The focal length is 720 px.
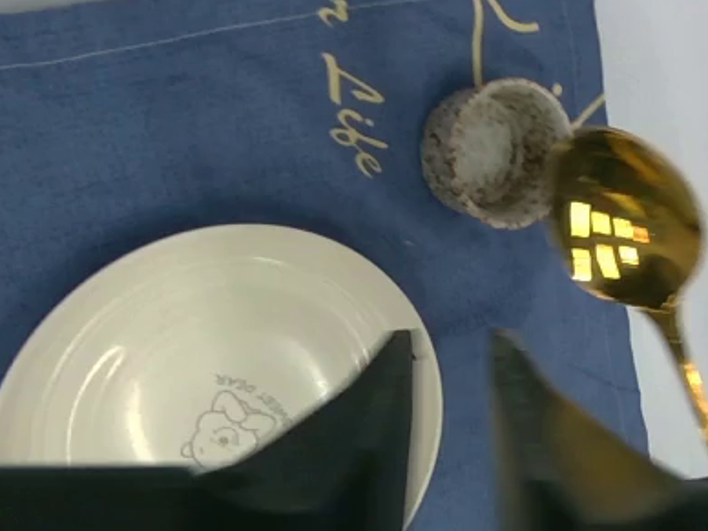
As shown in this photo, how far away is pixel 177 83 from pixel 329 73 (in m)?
0.069

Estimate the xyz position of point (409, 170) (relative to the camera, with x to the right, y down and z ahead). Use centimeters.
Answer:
(2.8, -4.8, 35.7)

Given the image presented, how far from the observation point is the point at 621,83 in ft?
1.317

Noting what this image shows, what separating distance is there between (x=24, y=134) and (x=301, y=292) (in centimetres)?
13.0

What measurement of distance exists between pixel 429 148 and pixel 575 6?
0.122 m

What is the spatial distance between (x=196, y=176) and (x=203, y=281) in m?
0.046

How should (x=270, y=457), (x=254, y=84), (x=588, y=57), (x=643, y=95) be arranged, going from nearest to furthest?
(x=270, y=457) < (x=254, y=84) < (x=588, y=57) < (x=643, y=95)

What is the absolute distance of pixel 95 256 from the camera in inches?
12.18

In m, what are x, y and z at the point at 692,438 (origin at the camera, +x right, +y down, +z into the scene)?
(0.241, 0.124, 0.483)

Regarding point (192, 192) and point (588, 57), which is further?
point (588, 57)

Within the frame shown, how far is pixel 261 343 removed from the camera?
0.342 metres

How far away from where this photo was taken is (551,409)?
9.6cm

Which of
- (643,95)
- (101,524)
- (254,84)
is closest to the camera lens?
(101,524)

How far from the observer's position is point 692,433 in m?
0.482

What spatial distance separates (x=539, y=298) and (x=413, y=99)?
134 mm

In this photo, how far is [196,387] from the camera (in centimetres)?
33.4

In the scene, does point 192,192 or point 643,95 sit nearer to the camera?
point 192,192

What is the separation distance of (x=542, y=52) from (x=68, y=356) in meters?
0.270

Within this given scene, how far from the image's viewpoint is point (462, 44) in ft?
1.152

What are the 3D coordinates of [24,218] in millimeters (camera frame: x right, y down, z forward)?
(-128, -19, 296)

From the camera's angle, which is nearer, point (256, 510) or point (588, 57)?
point (256, 510)

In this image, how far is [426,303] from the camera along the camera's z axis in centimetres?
37.3

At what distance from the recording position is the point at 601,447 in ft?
0.269
